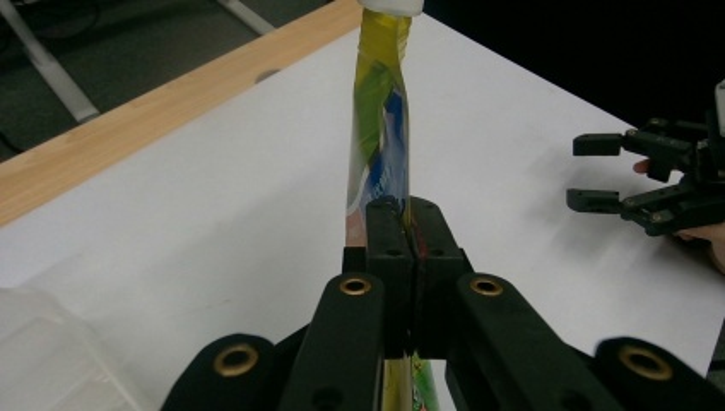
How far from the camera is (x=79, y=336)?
0.266 meters

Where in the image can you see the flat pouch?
(378, 129)

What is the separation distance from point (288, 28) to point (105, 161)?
29.2 cm

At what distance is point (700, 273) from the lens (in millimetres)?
340

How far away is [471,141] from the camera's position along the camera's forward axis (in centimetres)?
40.5

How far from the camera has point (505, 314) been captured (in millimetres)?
64

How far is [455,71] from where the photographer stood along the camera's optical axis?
1.532 feet

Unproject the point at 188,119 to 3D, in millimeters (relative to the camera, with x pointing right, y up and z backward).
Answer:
(-193, 96, -410)

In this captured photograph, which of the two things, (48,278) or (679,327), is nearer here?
(48,278)

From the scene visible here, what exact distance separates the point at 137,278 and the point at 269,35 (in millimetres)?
360

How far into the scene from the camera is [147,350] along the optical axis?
0.267m

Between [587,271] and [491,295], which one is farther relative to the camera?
[587,271]

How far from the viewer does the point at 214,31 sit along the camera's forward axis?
146.1 cm

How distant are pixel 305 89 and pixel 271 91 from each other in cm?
3.8

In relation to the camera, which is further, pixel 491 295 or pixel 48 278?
pixel 48 278

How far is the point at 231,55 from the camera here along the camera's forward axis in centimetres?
47.3

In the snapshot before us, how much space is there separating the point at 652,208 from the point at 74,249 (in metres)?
0.467

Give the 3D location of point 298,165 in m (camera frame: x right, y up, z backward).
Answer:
(-0.064, 0.040, -0.368)
